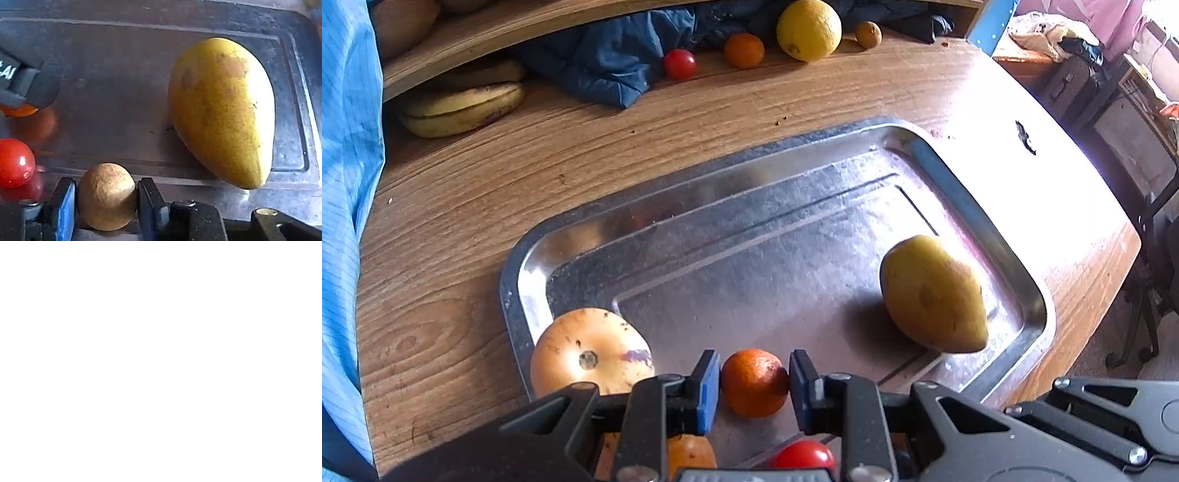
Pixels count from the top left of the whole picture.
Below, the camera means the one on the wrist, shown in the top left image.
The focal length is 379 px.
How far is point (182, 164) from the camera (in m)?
0.19
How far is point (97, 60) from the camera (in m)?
0.23
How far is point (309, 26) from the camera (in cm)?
24.1
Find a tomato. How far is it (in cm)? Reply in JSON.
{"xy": [9, 162], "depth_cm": 16.9}
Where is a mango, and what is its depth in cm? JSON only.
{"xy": [223, 111], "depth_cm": 15.4}
